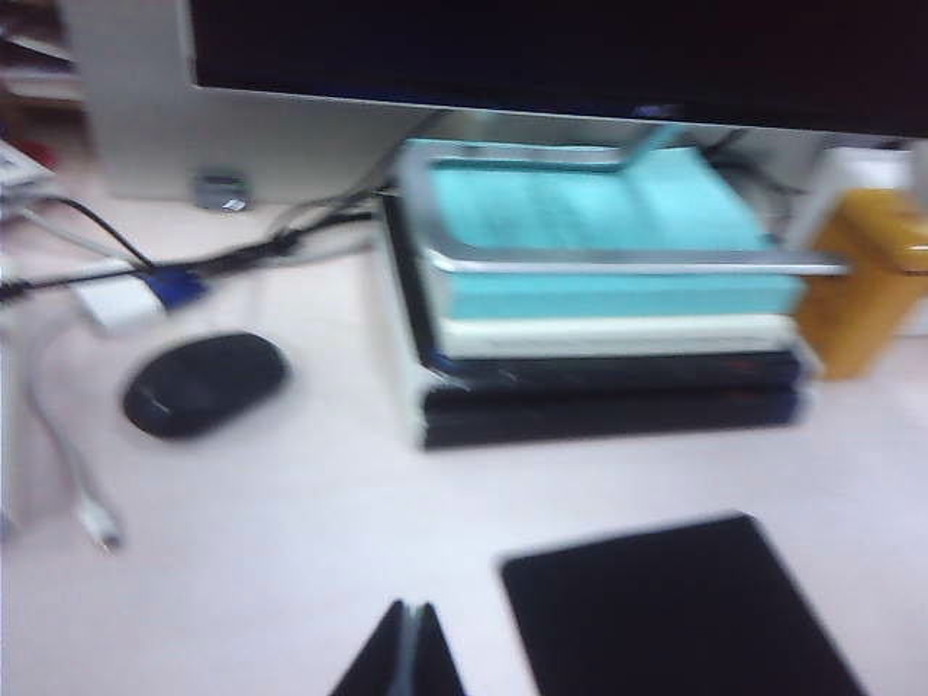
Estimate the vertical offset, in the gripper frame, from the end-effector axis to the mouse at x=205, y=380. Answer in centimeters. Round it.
13 down
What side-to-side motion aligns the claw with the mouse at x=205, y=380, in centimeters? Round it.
15 left
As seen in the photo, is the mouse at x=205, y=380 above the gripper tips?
yes
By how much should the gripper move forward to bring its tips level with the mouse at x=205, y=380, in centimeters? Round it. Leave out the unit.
27
